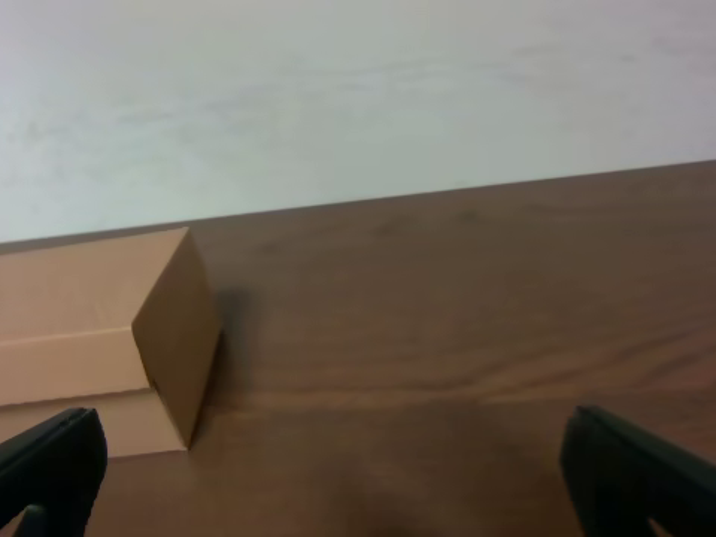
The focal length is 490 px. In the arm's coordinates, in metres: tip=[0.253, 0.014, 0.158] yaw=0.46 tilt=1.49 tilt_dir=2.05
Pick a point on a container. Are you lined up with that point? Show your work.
Container: at (35, 351)
Where the gripper would land, going straight down: below the picture
Offset right in the picture: about -0.176 m
Offset up in the picture: about 0.138 m
Picture right, in the arm's axes = (cos(yaw), sin(yaw)) = (cos(0.46), sin(0.46)) = (0.896, 0.444)
Picture up, in the arm's axes = (-sin(yaw), cos(yaw)) = (-0.444, 0.896)
Move = offset right * picture right + offset up * picture up = -0.176 * (0.896, 0.444) + 0.138 * (-0.444, 0.896) = (-0.219, 0.046) m
New position = tip + move = (0.253, 0.014) + (-0.219, 0.046) = (0.034, 0.060) m
Distance to move = sqrt((-0.219)^2 + 0.046^2) = 0.224 m
Lined up (within 0.02 m)? 0.224 >= 0.02, so no
